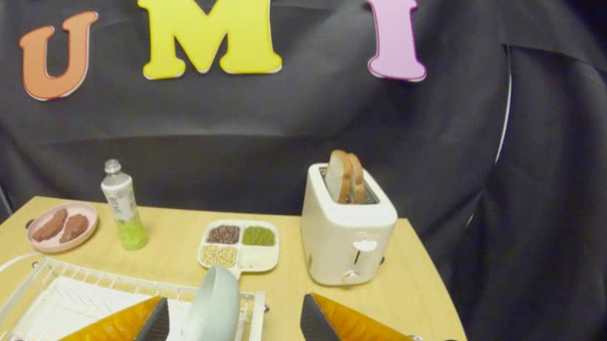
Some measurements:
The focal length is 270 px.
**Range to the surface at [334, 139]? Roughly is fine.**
Approximately 28in

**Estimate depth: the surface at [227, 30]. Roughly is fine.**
Approximately 22in

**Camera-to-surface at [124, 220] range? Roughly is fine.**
Approximately 18in

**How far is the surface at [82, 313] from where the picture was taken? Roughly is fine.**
Approximately 11in

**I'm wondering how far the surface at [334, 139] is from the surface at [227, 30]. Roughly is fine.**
Approximately 17in

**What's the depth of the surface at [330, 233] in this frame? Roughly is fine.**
Approximately 17in

